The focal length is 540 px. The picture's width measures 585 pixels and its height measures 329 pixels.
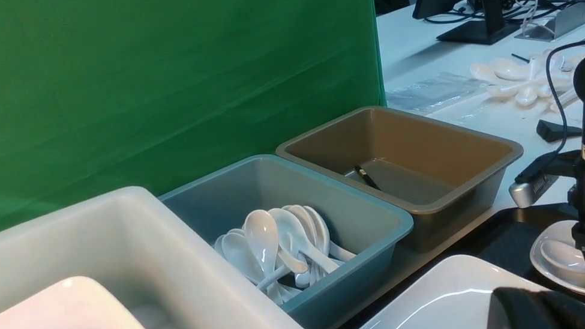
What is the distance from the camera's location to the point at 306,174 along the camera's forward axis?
0.762 metres

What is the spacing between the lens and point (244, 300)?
45.0 centimetres

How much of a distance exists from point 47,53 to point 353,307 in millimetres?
438

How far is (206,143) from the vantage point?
79.0 centimetres

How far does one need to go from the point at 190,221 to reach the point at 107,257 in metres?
0.138

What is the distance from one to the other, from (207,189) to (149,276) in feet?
0.534

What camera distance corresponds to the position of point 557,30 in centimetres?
153.8

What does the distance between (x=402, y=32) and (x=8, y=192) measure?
54.28 inches

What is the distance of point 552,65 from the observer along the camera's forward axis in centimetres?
121.4

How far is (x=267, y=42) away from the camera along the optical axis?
2.652 ft

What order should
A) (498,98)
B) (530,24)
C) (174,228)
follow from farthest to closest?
(530,24) → (498,98) → (174,228)

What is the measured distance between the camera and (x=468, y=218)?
726mm

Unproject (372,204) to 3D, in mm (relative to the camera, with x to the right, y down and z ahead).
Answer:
(100, 50, 665)

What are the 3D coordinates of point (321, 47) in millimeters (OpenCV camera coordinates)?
(47, -190, 882)

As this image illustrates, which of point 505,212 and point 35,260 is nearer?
point 35,260

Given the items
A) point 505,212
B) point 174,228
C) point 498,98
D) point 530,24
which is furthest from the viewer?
point 530,24

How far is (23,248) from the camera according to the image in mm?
591

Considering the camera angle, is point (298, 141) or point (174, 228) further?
point (298, 141)

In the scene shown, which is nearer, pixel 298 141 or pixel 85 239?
pixel 85 239

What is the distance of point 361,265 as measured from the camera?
57.0cm

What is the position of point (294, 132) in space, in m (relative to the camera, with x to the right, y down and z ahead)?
(0.004, -0.053, 0.899)

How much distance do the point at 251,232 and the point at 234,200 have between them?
0.428 feet

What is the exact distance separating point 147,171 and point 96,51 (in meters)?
0.169
